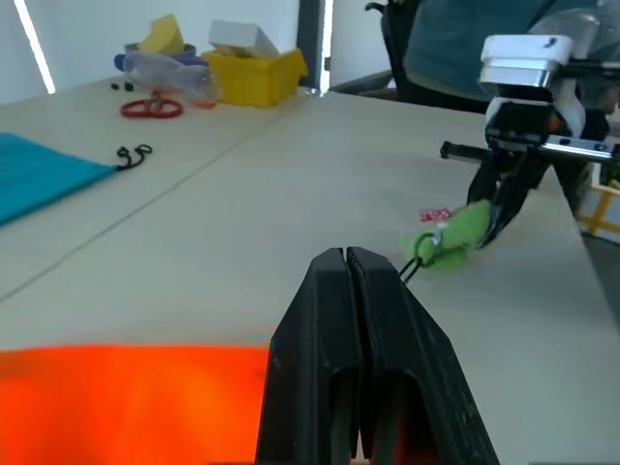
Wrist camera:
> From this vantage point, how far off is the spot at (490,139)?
about 27.1 centimeters
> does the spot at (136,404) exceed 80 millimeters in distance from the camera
yes
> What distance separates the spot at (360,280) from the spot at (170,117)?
about 58.1 centimeters
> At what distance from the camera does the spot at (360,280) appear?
about 7.7 centimeters
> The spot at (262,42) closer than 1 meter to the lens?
yes
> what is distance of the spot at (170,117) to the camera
about 57.9 centimeters
